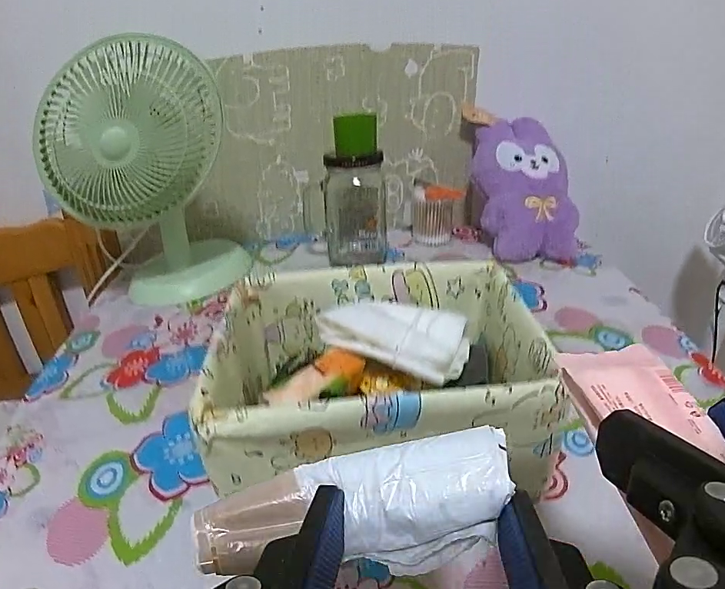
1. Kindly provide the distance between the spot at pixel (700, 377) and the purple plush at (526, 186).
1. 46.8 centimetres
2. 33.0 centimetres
2.
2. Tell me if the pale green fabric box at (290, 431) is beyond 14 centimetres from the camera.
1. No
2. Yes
2.
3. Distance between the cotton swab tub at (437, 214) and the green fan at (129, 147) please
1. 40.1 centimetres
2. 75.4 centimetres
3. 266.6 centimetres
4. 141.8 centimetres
1.
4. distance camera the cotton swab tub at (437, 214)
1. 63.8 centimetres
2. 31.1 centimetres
1.
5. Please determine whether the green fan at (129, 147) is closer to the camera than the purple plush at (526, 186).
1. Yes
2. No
1.
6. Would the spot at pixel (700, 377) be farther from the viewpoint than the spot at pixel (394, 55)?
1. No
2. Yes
1.
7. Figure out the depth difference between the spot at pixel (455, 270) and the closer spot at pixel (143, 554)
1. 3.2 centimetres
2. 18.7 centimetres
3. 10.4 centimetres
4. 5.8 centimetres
3.
